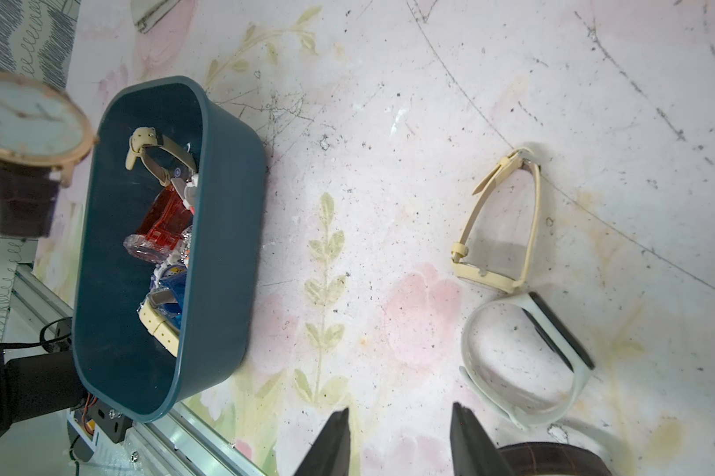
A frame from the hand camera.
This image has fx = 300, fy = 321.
[request] Does the dark teal tray located at (130, 372) appear on the left or right relative to the tool tip?
[reply] left
